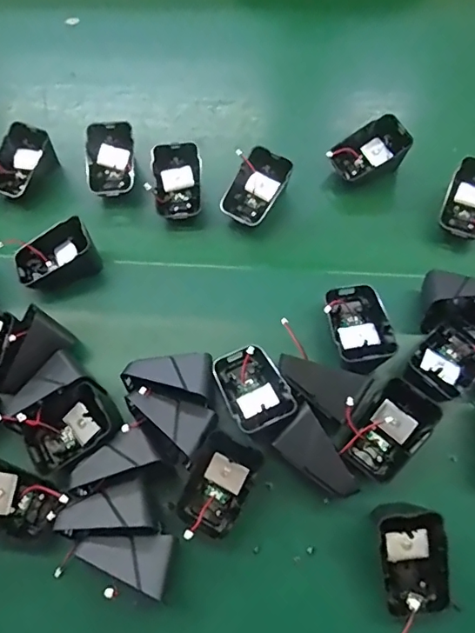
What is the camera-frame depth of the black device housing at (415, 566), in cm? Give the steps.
Edges: (404, 503), (424, 612)
Physical size across the view: about 7.4 cm
Size in pixels = sqrt((424 - 404)^2 + (612 - 503)^2) = 111 px
Focal length: about 480 px
Distance = focal length * physical size / size in pixels = 480 * 7.4 / 111 = 32.0 cm
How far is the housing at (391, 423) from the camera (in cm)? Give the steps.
Edges: (414, 389), (356, 470)
Physical size across the view: about 7.3 cm
Size in pixels = sqrt((414 - 356)^2 + (470 - 389)^2) = 100 px
Distance = focal length * physical size / size in pixels = 480 * 7.3 / 100 = 35.0 cm
